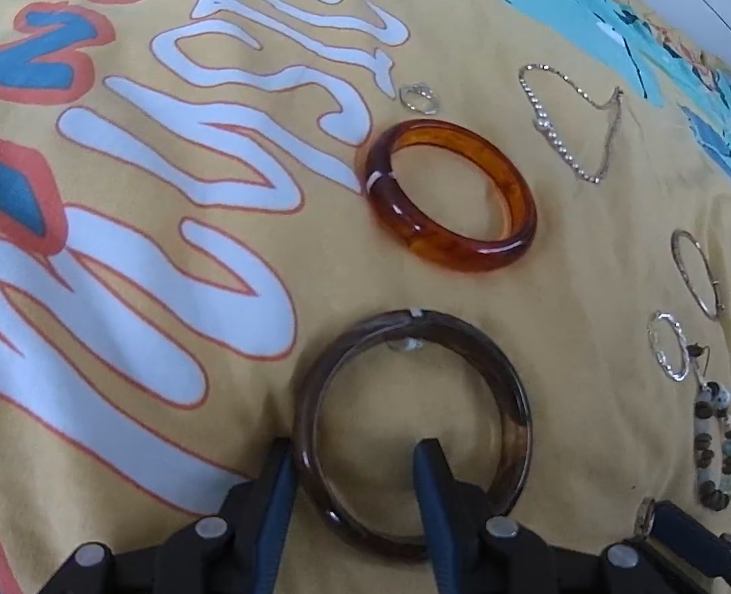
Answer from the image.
Measure the straight-line distance from the surface at (589, 157) to the surface at (73, 121). In centimetres, please.
Answer:
26.5
Please tell me the depth of the surface at (47, 314) as seen from the camera. In centimetres, please.
Answer:
8.7
The surface at (73, 121): less than 5 cm from camera? Write 1 for yes and 0 for no.
Answer:
0
